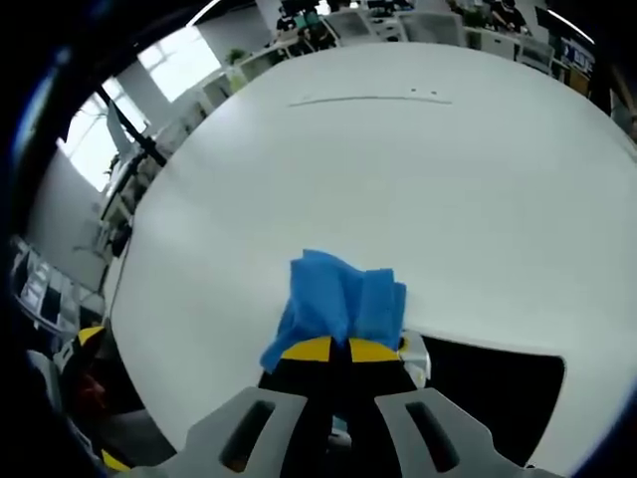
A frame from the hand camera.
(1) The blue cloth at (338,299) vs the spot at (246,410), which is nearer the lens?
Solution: The spot at (246,410)
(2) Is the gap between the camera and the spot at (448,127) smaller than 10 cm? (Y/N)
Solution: N
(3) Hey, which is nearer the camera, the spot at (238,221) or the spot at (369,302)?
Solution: The spot at (369,302)
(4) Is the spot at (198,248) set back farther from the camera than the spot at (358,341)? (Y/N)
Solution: Y
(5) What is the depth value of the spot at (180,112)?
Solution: 293.2 cm
